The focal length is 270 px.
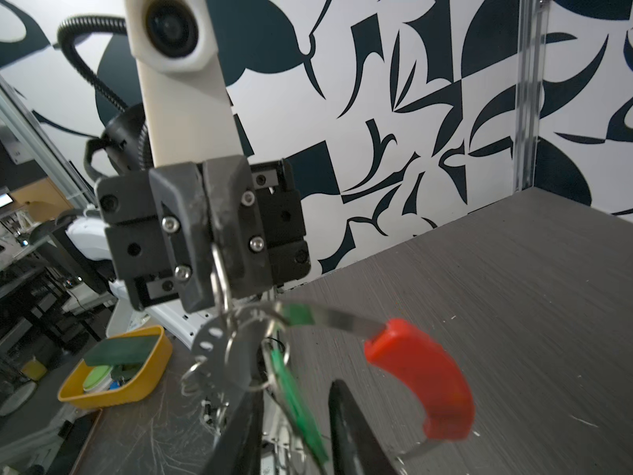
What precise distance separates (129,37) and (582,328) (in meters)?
0.60

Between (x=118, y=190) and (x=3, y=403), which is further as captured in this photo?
(x=3, y=403)

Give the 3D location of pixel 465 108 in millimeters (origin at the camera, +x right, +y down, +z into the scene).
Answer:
(349, -285, 661)

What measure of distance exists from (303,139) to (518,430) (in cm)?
58.4

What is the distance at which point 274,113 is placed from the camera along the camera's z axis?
57.7 centimetres

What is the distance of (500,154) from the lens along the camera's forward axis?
28.79 inches

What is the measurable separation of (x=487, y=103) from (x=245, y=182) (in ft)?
2.46

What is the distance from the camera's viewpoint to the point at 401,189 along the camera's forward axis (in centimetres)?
72.1

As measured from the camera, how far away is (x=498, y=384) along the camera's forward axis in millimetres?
393

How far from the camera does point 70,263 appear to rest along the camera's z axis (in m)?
0.36

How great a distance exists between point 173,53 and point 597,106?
0.76 metres

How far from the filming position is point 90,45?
46.2 centimetres

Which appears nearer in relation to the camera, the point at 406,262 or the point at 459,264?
the point at 459,264

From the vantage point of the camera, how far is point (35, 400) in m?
1.83

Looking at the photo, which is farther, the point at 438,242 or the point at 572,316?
the point at 438,242

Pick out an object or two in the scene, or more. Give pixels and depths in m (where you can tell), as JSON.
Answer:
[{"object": "green key", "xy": [292, 399]}, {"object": "keyring", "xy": [338, 319]}, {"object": "yellow tray", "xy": [120, 391], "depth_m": 0.527}]

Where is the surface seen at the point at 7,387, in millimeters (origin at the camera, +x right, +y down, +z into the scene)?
(-2547, 1156, 1989)

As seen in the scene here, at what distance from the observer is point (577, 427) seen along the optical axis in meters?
0.34
